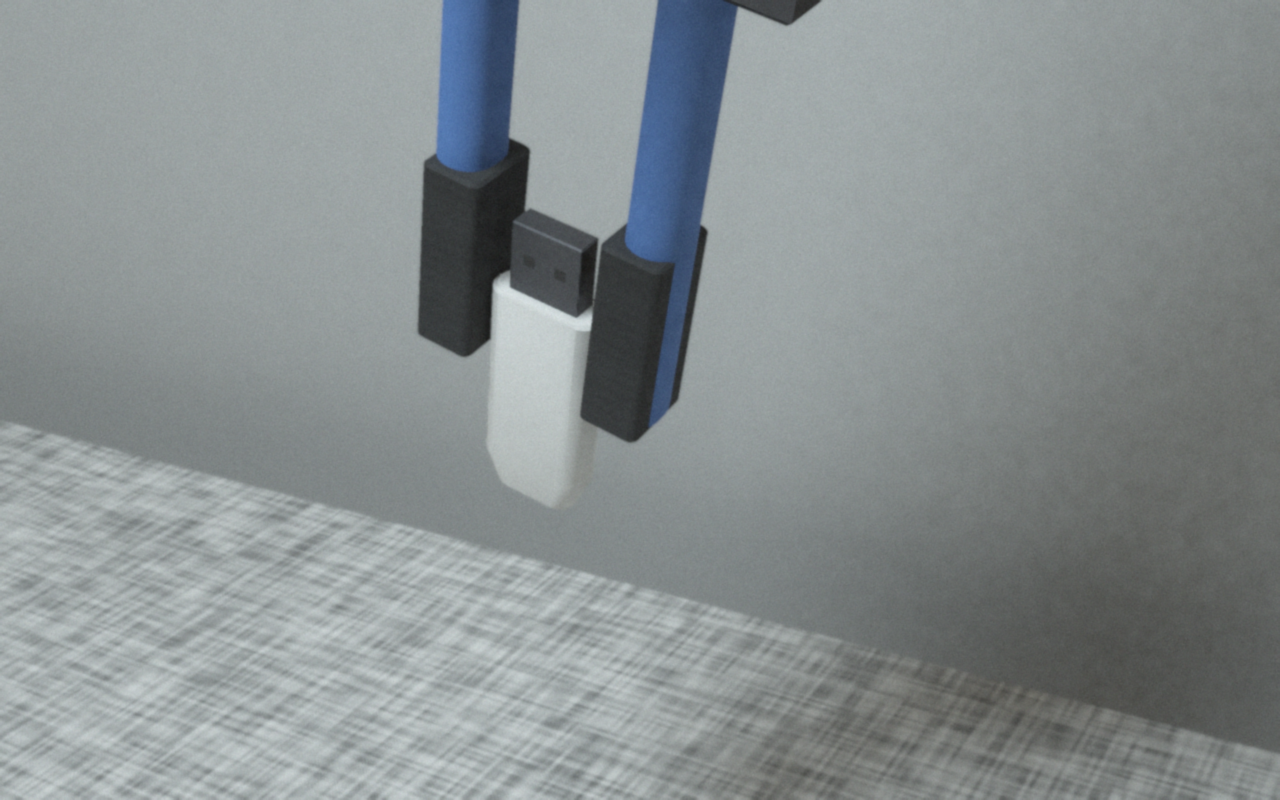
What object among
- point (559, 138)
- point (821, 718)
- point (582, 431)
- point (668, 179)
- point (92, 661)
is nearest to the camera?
point (668, 179)

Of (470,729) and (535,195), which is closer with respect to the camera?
(470,729)

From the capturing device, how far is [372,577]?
1.642 ft

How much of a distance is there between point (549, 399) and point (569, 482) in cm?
1.6

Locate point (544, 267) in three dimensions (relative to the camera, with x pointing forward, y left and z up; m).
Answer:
(0.235, 0.014, 0.019)

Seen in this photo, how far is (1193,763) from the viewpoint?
0.399 metres

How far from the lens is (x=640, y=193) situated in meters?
0.214

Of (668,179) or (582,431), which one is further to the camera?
(582,431)

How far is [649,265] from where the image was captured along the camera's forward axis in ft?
0.715

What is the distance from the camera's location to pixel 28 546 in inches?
20.83

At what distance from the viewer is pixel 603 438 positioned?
54.1cm

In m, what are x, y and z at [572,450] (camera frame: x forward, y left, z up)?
(0.251, 0.010, -0.008)

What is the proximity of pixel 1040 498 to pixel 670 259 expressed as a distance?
27.5 cm

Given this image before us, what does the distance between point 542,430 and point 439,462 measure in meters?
0.339

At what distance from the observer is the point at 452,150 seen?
0.228m

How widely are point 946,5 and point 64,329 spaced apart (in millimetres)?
400

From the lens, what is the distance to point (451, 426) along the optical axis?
0.575 meters

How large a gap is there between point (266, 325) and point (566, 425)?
37.9 centimetres

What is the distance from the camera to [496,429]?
25.7 cm

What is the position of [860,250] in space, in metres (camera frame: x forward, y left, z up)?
(0.466, -0.062, 0.042)

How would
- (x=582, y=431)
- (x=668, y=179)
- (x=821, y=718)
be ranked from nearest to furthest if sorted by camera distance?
(x=668, y=179) < (x=582, y=431) < (x=821, y=718)

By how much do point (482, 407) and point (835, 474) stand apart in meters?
0.132

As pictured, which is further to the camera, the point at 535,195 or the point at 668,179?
the point at 535,195
